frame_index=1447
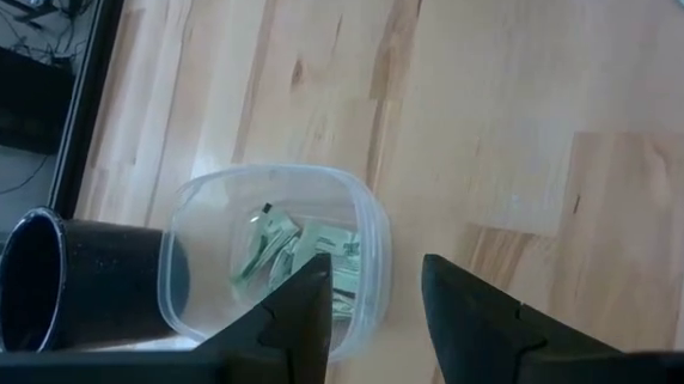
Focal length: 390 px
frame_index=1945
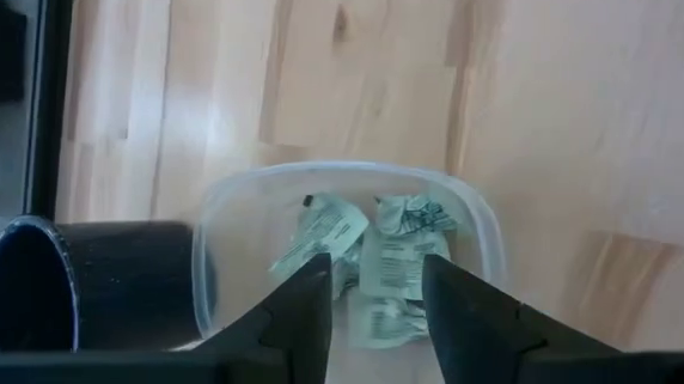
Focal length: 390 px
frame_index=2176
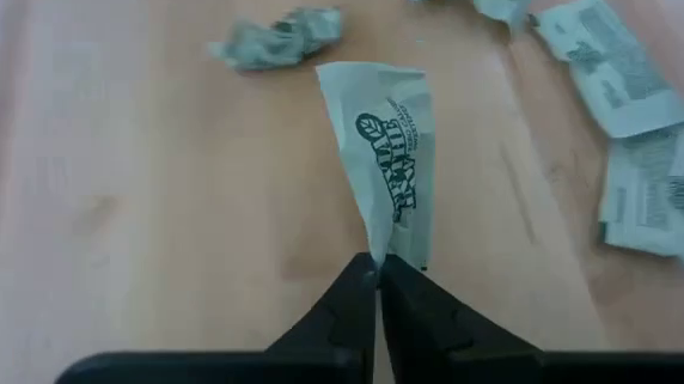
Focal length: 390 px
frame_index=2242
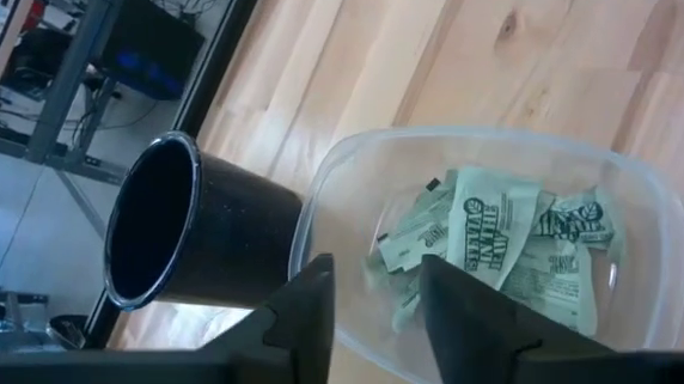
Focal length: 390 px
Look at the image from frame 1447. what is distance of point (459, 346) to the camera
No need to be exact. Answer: around 8 centimeters
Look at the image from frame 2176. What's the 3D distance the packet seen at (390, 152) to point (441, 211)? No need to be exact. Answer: around 3 centimeters
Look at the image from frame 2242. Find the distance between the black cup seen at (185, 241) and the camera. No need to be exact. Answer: around 18 centimeters
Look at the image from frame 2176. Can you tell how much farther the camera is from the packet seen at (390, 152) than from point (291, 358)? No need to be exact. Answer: around 7 centimeters
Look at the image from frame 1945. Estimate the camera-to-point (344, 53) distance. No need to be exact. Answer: around 21 centimeters
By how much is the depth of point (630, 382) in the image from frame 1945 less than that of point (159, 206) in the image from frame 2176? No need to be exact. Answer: 8 centimeters
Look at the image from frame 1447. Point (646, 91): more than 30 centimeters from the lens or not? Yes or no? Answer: no
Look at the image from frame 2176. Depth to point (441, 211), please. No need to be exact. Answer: around 12 centimeters
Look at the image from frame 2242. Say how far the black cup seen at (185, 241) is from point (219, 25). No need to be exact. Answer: around 29 centimeters
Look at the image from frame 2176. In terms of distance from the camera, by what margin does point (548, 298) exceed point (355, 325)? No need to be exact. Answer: around 5 centimeters
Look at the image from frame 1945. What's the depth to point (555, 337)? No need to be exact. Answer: around 6 centimeters
